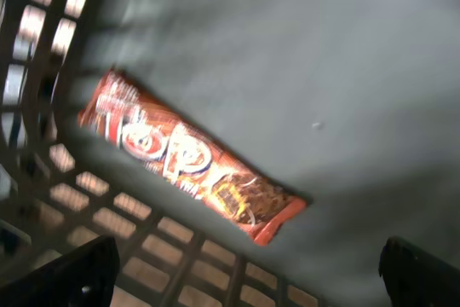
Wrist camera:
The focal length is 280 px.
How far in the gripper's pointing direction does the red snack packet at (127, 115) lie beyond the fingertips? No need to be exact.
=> 0.12 meters
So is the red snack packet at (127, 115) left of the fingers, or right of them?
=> left
